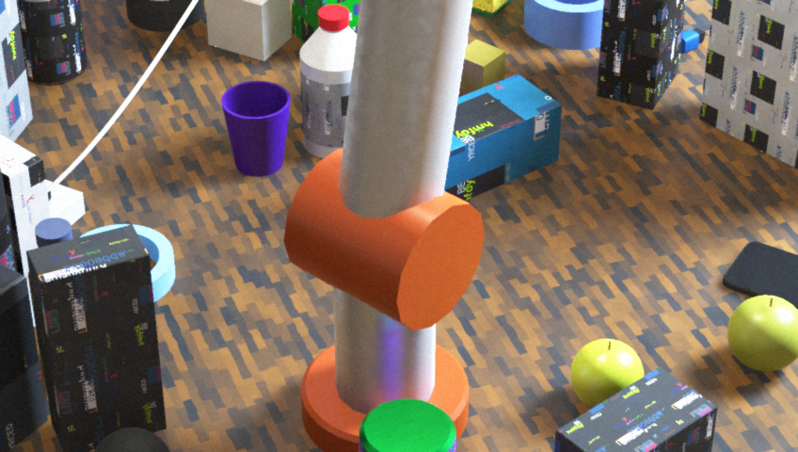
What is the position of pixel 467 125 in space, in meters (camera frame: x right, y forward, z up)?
(0.067, 1.831, 0.098)

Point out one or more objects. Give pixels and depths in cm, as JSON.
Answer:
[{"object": "box", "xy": [98, 336], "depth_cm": 150.0}, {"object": "cube", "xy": [482, 66], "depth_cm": 197.2}]

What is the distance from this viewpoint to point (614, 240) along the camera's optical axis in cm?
179.7

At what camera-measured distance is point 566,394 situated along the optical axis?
1.624 m

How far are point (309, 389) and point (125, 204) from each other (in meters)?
0.364

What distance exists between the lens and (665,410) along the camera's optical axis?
1514 millimetres

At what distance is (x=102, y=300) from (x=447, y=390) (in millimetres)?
301

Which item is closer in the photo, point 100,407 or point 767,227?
point 100,407

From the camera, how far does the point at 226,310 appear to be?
1713 mm

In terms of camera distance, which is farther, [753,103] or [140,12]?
[140,12]

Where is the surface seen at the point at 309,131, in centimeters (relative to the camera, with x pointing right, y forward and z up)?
(-9.1, 189.8, 9.6)

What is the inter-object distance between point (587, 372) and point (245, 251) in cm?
38.0

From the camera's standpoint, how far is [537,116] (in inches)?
72.75

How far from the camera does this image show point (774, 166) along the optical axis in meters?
1.896

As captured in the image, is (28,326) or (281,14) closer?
(28,326)

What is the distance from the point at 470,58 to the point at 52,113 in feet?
1.456

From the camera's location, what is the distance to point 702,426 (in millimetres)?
1517

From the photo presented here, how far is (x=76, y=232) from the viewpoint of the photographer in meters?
1.806
